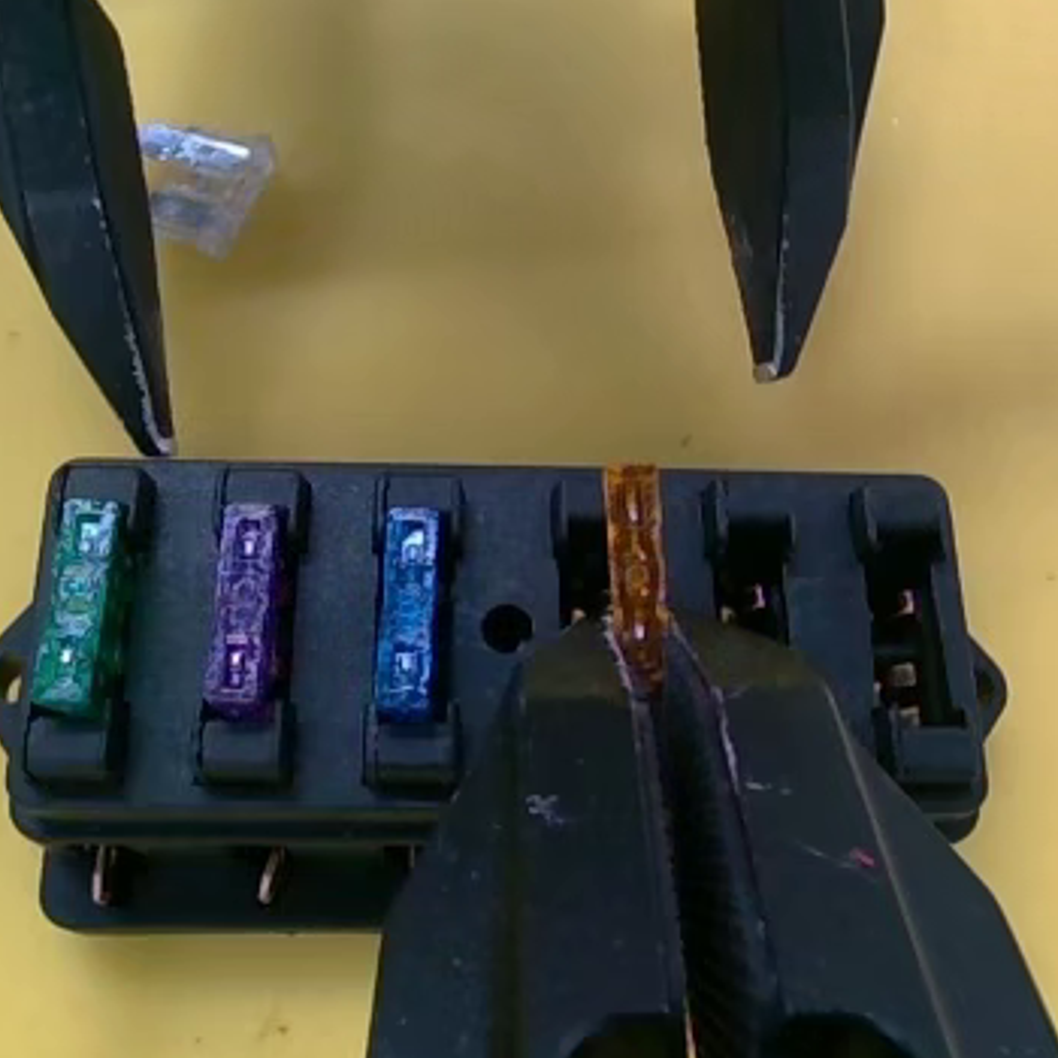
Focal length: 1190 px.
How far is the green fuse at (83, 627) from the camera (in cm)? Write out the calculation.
True size ≈ 2.1 cm
Edge pixels: (69, 714), (104, 502)
Size in the image = √((104 - 69)² + (714 - 502)²) = 215 px
Depth = focal length · true size / size in the image = 1190 · 2.1 / 215 = 11.6 cm
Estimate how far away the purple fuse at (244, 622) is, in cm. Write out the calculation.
True size ≈ 2.1 cm
Edge pixels: (239, 721), (250, 506)
Size in the image = √((250 - 239)² + (721 - 506)²) = 215 px
Depth = focal length · true size / size in the image = 1190 · 2.1 / 215 = 11.6 cm
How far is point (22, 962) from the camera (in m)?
0.123
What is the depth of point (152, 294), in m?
0.127
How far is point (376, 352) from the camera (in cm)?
15.6
